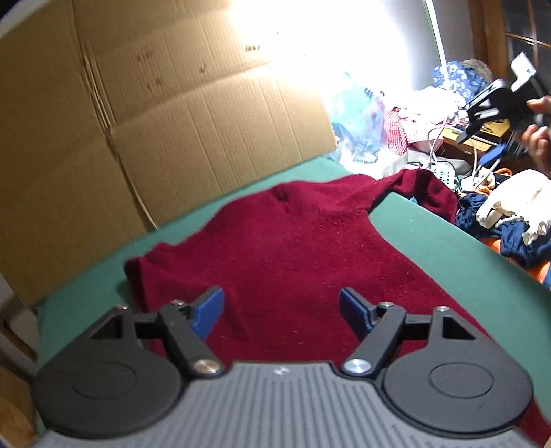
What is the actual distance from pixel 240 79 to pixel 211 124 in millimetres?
117

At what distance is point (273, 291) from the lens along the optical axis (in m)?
0.309

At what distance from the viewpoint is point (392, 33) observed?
0.702 m

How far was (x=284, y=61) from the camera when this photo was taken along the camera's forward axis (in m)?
0.492

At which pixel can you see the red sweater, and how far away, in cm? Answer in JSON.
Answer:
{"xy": [309, 262], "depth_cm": 33.5}

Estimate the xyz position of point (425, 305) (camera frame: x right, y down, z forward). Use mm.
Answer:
(155, 84, 242)

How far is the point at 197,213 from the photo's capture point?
513 mm

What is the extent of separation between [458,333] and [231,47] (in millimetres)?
590

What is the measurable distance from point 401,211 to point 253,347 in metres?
0.292

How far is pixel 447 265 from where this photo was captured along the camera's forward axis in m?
0.273

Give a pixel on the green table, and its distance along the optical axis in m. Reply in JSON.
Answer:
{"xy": [464, 262], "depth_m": 0.266}

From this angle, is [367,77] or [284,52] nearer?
[284,52]

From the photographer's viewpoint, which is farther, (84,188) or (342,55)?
(342,55)

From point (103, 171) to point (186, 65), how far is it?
0.281m

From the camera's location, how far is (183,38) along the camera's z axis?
0.394 meters

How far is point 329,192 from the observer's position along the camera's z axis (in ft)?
1.483

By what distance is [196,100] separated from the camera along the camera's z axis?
461 mm

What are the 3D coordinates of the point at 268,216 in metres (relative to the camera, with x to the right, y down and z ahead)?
(-0.026, -0.021, 0.436)

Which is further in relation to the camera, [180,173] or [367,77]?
[367,77]
